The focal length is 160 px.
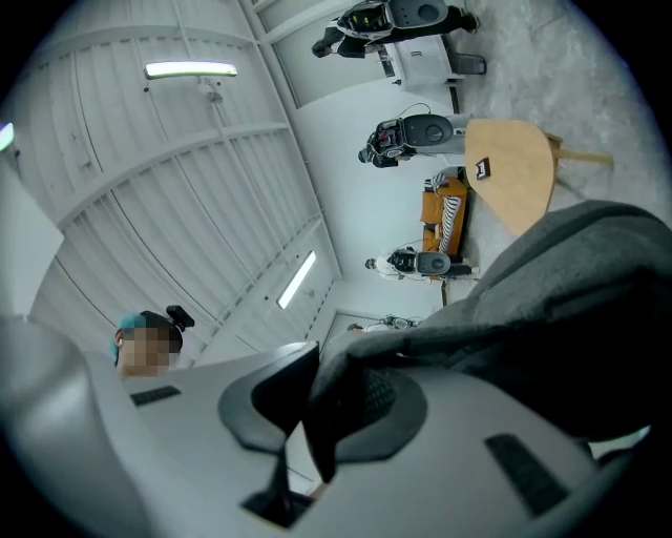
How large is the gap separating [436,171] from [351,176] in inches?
53.91

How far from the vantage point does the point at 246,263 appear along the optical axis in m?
1.910

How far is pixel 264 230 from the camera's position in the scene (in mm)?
2131

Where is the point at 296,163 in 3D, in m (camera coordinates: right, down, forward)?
(-0.574, -1.893, 2.515)

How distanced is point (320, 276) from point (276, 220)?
177.9 cm

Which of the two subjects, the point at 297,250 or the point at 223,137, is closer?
the point at 223,137

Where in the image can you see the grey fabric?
(524, 294)

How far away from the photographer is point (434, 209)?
2148 mm

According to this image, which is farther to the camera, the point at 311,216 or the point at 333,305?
the point at 333,305

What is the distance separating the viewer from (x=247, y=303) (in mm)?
1825

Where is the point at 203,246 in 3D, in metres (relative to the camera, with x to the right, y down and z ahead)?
(-1.313, -0.236, 1.403)

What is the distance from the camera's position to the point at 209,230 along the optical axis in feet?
4.750

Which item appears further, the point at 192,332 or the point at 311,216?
the point at 311,216

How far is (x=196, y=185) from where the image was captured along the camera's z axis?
4.119ft

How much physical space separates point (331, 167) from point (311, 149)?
0.480m

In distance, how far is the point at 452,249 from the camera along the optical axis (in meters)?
2.134

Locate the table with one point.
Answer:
(516, 174)

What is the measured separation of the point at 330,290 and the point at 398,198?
2751 mm

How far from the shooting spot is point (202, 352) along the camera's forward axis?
136.0 centimetres
